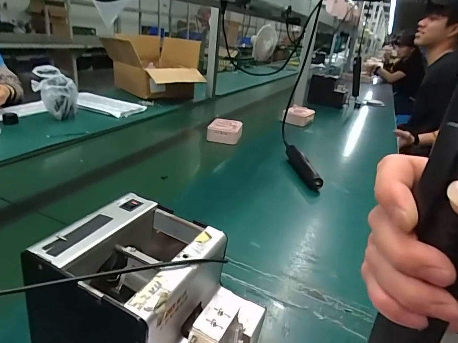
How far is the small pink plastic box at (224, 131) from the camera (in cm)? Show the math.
Opposite edges: (207, 128), (242, 133)
Real size: about 11.4 cm
Apparent size = sqrt((242 - 207)^2 + (133 - 128)^2) = 35 px
Focal length: about 330 px
Depth = focal length * real size / apparent size = 330 * 11.4 / 35 = 107.5 cm
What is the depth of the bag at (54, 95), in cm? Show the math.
Opposite edges: (36, 66), (73, 116)
Real size: about 20.1 cm
Apparent size = sqrt((73 - 36)^2 + (116 - 66)^2) = 62 px
Depth = focal length * real size / apparent size = 330 * 20.1 / 62 = 107.0 cm
